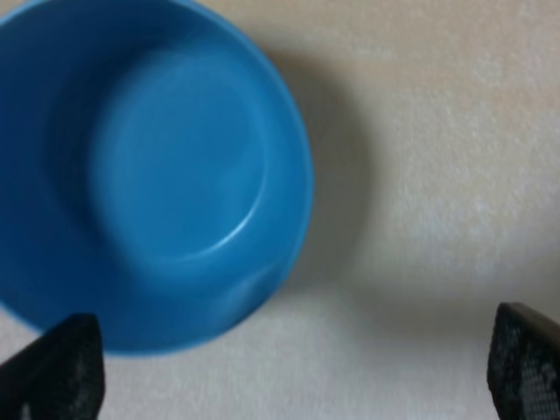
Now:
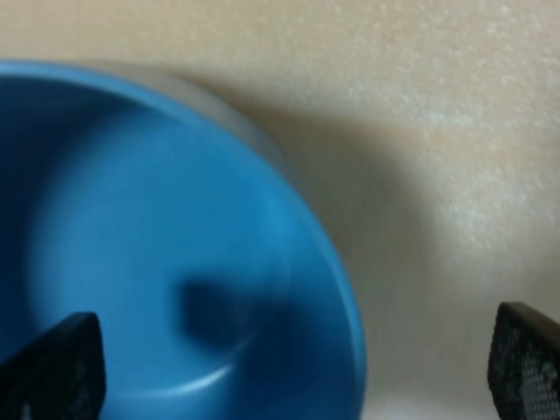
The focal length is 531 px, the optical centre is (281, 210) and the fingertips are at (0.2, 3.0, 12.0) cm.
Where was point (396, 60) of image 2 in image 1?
[336, 13]
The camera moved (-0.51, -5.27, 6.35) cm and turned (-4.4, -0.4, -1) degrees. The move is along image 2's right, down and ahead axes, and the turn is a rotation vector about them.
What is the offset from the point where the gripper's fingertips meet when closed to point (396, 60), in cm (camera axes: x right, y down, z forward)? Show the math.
Same point in image 1: (336, 13)
Lens distortion: small
Without the rotation = (336, 13) rotated by (4.4, 0.4, 1) degrees = (346, -34)
Shift in y = -34 - 60 = -94 px
Pixels from centre = -34 - 210 = -244 px
Depth = (focal length * move down - pixels from centre * move ahead) / shift = (531 * (-5.27) - (-244) * 6.35) / (-94) = (-2798.37 - (-1549.4)) / (-94) = -1248.97 / (-94) = 13.3 cm
Right of the camera = (x - centre x) * depth / focal length = (396 - 281) * 13.3 / 531 = 2.9 cm
Down from the camera = (y - centre y) * depth / focal length = (60 - 210) * 13.3 / 531 = -3.8 cm
From the fingertips = (right, down, depth) - fingertips = (2.9, -3.8, 13.3) - (0.2, 3.0, 12.0) = (2.7, -6.8, 1.3) cm
Would closing now pinch that exact spot? no
